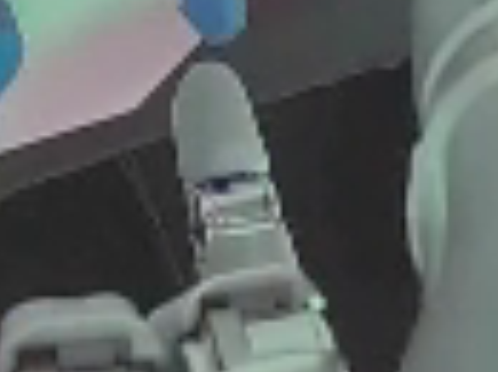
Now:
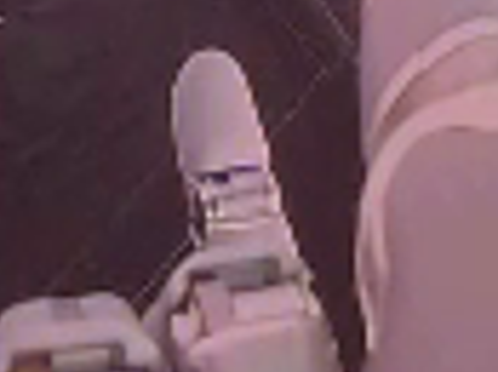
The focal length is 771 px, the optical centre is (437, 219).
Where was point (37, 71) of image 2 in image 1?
out of view
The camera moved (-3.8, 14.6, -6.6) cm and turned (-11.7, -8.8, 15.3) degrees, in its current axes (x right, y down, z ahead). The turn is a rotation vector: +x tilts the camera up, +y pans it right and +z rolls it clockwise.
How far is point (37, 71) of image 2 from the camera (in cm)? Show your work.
Match in image 1: out of view, so can't triangulate
Depth: about 77.5 cm
